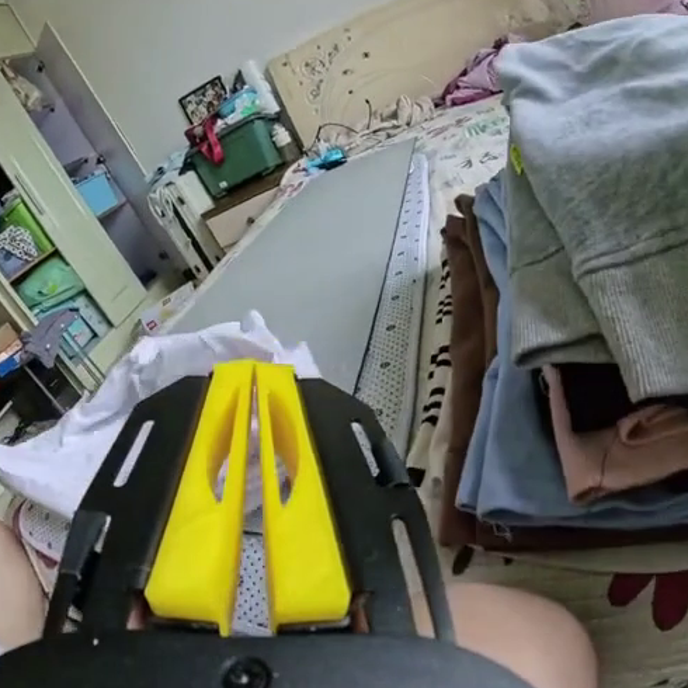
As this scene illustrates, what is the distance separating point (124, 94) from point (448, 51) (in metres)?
2.644

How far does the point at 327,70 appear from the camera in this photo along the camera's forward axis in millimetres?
2537

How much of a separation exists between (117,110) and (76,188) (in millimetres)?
814

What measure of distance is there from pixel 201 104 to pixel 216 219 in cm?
108.7

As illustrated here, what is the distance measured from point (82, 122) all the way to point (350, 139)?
264.8 centimetres

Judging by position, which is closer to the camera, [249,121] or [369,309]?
[369,309]

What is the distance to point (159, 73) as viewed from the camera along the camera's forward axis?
263.4 centimetres

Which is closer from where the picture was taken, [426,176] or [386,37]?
[426,176]

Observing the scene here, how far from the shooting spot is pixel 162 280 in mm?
3758

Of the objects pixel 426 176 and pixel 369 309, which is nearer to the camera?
pixel 369 309

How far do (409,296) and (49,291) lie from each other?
3195 millimetres

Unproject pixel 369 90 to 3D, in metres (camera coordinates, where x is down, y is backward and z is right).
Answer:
(-1.813, -2.596, 0.263)

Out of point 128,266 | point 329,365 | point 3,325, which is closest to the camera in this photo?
point 329,365

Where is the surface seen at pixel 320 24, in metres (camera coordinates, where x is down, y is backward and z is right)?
(-2.253, -2.339, -0.038)

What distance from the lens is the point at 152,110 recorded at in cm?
284.0

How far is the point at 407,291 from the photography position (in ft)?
2.208

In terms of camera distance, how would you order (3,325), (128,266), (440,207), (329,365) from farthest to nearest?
(128,266) > (3,325) > (440,207) > (329,365)

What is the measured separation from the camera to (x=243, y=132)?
2.635 m

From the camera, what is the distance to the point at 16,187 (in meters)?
2.338

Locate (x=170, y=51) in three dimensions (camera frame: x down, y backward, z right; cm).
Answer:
(-239.7, -251.3, -123.7)

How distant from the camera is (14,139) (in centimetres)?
230.8

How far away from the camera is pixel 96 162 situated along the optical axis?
3.155 m

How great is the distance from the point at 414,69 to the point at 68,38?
300.2cm
